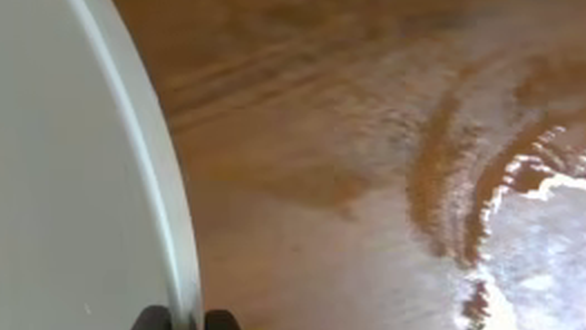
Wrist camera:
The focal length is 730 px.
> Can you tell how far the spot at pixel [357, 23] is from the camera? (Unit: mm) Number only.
376
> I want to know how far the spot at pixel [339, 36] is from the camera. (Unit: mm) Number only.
376
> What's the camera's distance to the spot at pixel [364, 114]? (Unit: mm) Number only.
387
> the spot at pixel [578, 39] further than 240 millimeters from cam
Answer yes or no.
yes
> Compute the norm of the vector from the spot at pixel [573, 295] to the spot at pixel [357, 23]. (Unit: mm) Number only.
197
